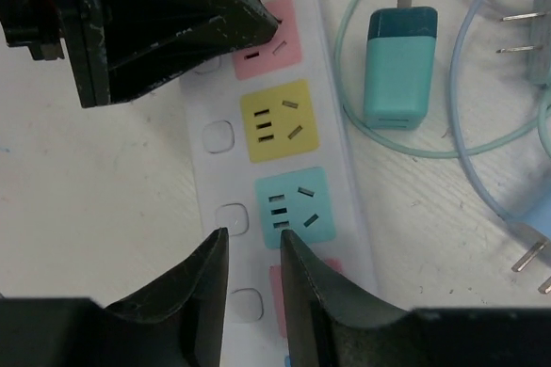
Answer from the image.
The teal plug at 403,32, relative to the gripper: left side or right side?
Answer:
right
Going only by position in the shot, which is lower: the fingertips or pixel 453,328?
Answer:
pixel 453,328
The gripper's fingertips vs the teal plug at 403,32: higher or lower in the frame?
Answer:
lower
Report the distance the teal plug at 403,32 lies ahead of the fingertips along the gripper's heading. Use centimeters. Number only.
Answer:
6.2
